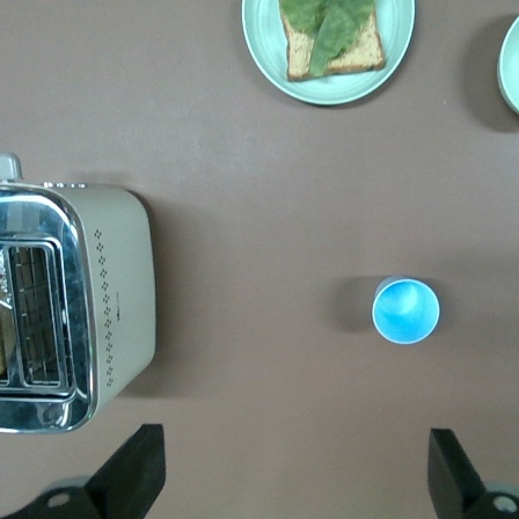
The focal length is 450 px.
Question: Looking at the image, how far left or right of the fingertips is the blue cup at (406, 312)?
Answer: Right: 4.6 inches.

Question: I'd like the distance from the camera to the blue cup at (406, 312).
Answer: 23.4 inches.

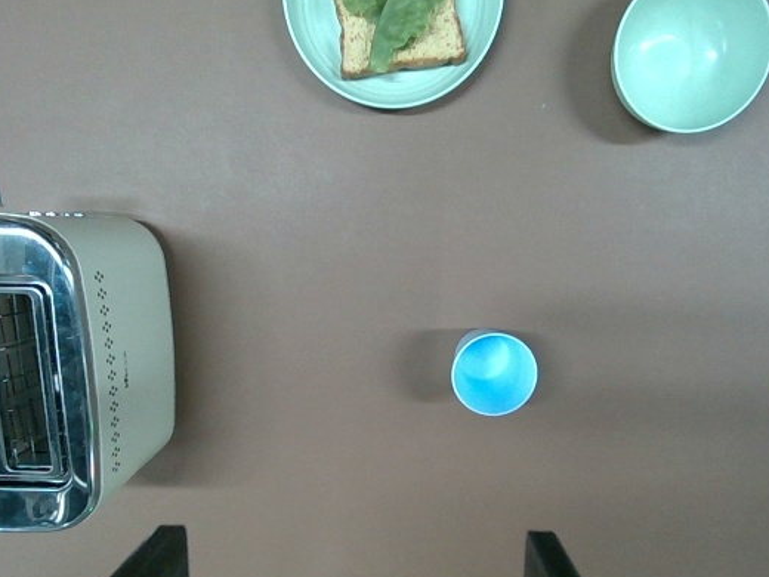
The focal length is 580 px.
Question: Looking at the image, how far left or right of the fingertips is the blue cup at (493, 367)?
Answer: Right: 4.4 inches.

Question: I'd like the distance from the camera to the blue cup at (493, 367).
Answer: 23.4 inches.

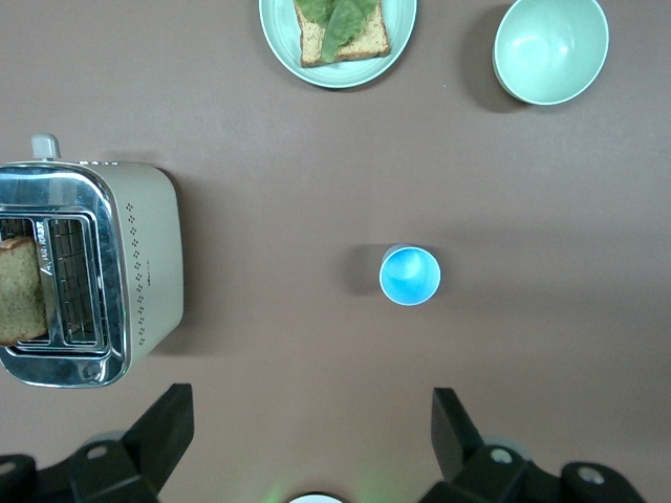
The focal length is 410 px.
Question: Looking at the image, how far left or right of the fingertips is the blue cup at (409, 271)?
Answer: Right: 4.4 inches.

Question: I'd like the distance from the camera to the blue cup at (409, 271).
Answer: 23.4 inches.

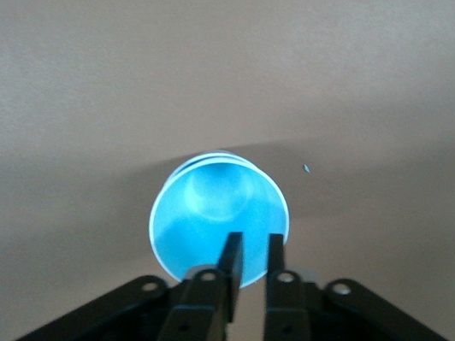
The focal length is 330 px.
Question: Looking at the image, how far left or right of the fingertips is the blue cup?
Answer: Left: 1.5 inches.

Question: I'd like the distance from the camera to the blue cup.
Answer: 10.9 inches.

